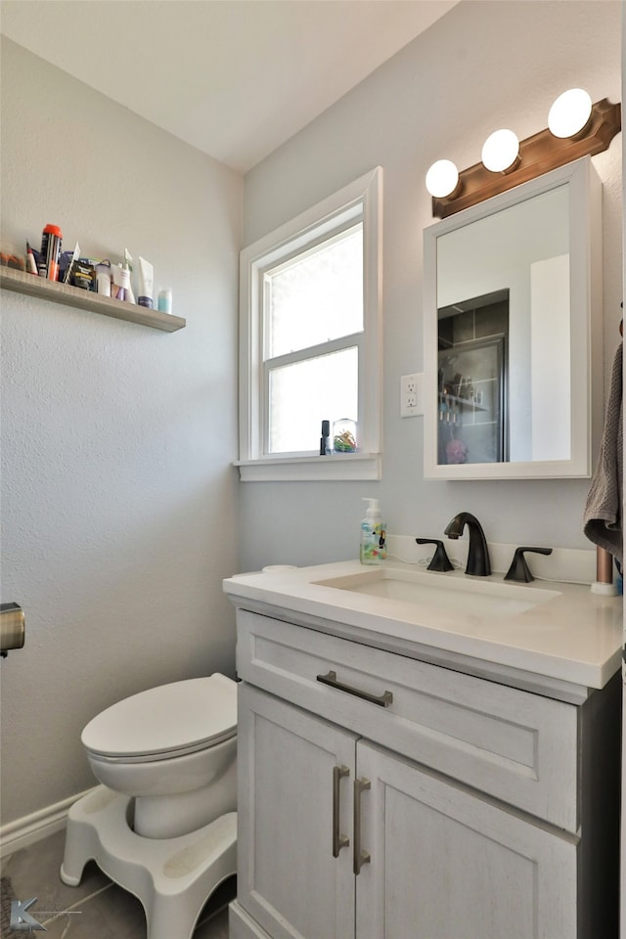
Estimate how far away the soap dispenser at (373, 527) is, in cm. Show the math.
Opposite edges: (373, 498), (373, 564)
Real size ≈ 19.5 cm
Size in the image = 564 - 498 = 66 px
Focal length ≈ 480 px
Distance = focal length · real size / size in the image = 480 · 19.5 / 66 = 141.8 cm
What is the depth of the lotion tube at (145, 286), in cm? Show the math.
Opposite edges: (145, 260), (145, 307)
Real size ≈ 17.4 cm
Size in the image = 307 - 260 = 47 px
Distance = focal length · real size / size in the image = 480 · 17.4 / 47 = 177.7 cm
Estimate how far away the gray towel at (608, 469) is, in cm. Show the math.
Opposite edges: (620, 343), (619, 565)
Real size ≈ 37.9 cm
Size in the image = √((620 - 619)² + (565 - 343)²) = 222 px
Distance = focal length · real size / size in the image = 480 · 37.9 / 222 = 81.9 cm
